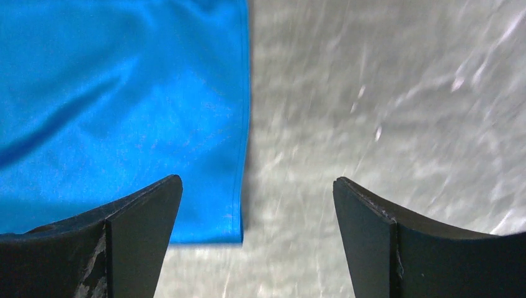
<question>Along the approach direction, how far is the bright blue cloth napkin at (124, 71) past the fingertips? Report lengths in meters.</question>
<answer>about 0.111 meters</answer>
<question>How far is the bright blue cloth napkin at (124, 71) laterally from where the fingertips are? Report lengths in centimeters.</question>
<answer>left: 11.4 centimeters</answer>
